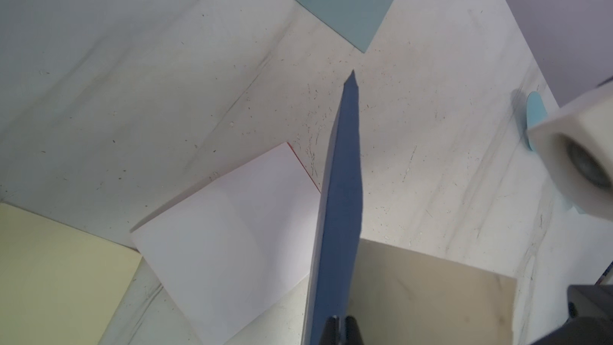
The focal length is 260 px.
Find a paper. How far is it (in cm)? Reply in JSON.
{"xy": [226, 249], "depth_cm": 25.3}
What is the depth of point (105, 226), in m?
0.226
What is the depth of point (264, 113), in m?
0.290
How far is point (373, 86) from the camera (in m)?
0.345
